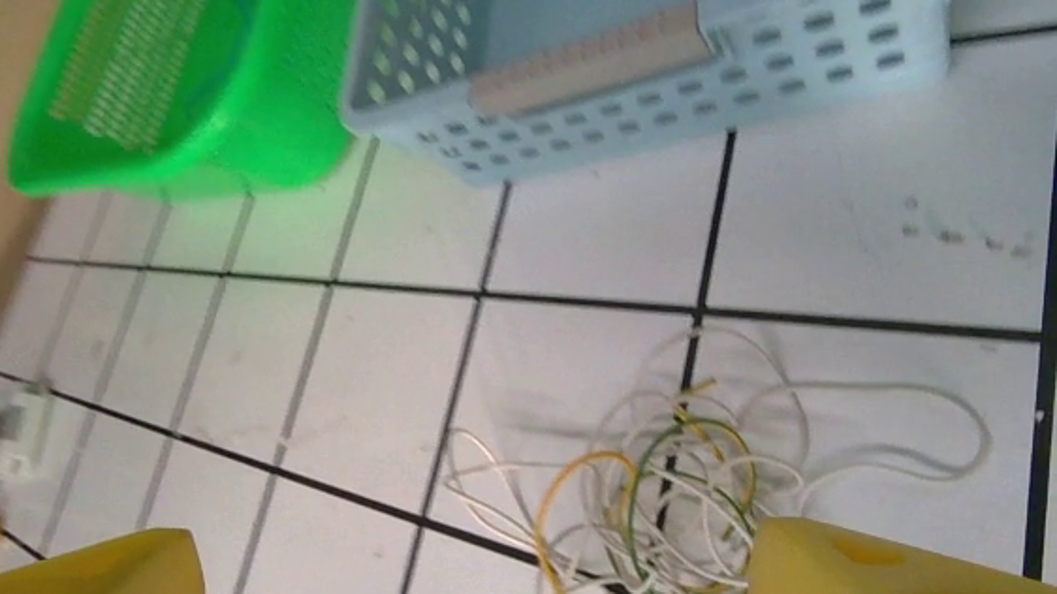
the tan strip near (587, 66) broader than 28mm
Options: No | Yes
No
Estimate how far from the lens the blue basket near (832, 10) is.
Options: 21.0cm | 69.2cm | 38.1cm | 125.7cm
21.0cm
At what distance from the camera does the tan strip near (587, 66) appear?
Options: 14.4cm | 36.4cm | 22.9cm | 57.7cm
22.9cm
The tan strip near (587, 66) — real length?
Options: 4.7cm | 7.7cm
7.7cm
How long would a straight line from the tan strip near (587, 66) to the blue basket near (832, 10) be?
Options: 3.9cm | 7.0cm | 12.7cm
7.0cm
